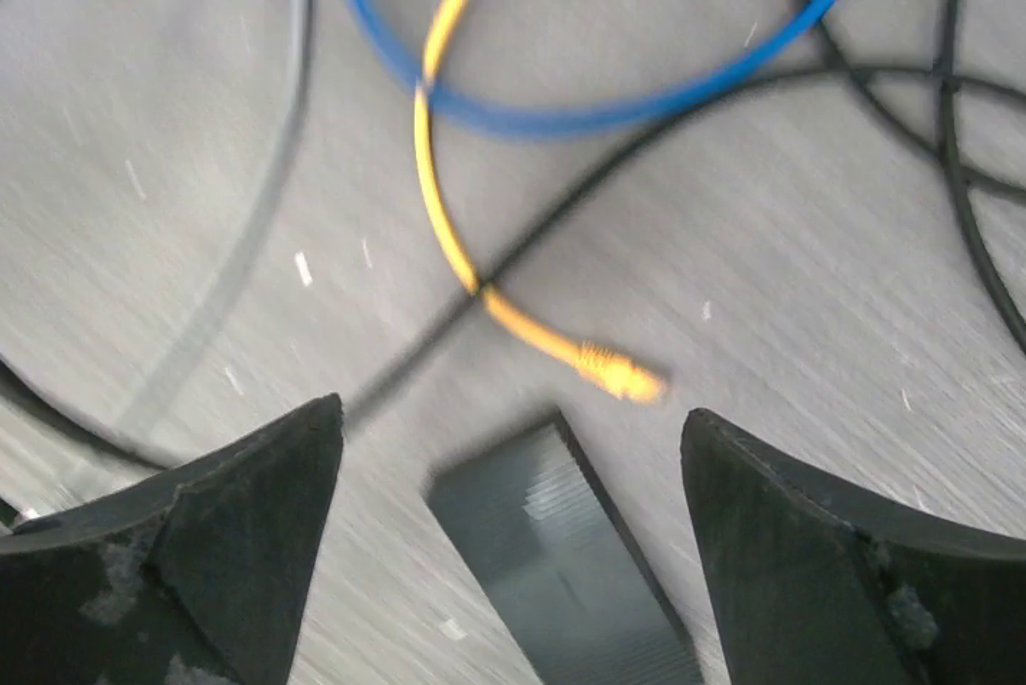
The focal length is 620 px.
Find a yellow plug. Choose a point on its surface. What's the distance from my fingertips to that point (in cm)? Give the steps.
Where the fingertips would meet: at (504, 417), depth: about 14.9 cm
Yellow plug: at (604, 366), depth: about 26.2 cm
Ahead = object depth - fingertip depth = 26.2 - 14.9 = 11.3 cm
Right of the fingertips: about 4.0 cm
Down from the fingertips: about -0.8 cm
Total distance = sqrt(ahead^2 + right^2 + down^2) = sqrt(11.3^2 + 4.0^2 + (-0.8)^2) = 12.0 cm
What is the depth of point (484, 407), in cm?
27.6
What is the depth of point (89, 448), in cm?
29.2
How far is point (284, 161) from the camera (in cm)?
25.6
